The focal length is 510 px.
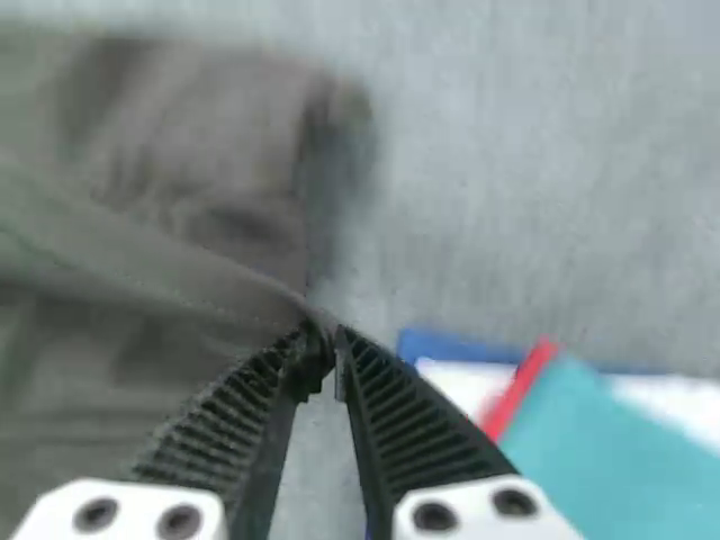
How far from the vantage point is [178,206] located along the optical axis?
0.671 ft

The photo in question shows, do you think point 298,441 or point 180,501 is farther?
point 298,441

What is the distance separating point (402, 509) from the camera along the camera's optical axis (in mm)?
74

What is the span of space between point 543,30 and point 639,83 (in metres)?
0.054

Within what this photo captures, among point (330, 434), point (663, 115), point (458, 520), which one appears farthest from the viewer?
point (663, 115)

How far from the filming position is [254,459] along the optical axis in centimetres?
8.8

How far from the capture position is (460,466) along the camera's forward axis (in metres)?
0.085

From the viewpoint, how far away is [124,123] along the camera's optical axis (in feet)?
0.677

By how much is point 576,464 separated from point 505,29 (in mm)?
189

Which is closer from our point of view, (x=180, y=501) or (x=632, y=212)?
(x=180, y=501)

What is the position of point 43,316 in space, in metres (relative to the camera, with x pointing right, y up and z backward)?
(-0.119, -0.020, -0.198)

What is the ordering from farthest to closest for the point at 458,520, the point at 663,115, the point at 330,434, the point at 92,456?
1. the point at 663,115
2. the point at 330,434
3. the point at 92,456
4. the point at 458,520

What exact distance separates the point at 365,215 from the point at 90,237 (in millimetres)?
109

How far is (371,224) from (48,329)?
0.446 ft

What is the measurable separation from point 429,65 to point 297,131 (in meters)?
0.070

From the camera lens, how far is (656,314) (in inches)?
9.65

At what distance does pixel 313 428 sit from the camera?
22.1 cm

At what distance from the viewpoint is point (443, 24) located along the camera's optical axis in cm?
23.5

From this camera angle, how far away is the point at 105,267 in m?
0.189

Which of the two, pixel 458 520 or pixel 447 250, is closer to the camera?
pixel 458 520

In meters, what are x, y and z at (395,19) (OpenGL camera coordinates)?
(0.019, 0.111, -0.232)

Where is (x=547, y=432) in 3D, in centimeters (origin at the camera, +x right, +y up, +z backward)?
(6.7, -5.8, -17.7)

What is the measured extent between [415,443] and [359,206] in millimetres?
147
